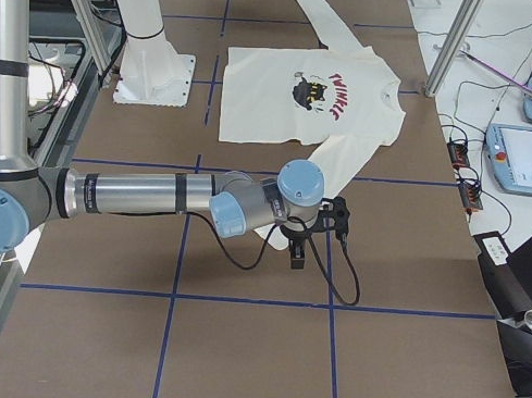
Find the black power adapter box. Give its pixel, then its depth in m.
(506, 286), 1.076 m
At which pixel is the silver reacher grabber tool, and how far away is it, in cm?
(527, 89), 157.8 cm
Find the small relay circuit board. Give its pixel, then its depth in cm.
(458, 152), 137.3 cm
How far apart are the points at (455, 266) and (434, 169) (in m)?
0.328
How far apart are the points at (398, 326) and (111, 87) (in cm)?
120.4
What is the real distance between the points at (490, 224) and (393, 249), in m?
0.399
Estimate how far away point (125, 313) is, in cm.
99.5
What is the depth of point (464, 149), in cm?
136.2
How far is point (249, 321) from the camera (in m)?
0.982
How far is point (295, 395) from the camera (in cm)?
89.1
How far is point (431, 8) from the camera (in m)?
1.941
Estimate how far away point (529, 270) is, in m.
0.959
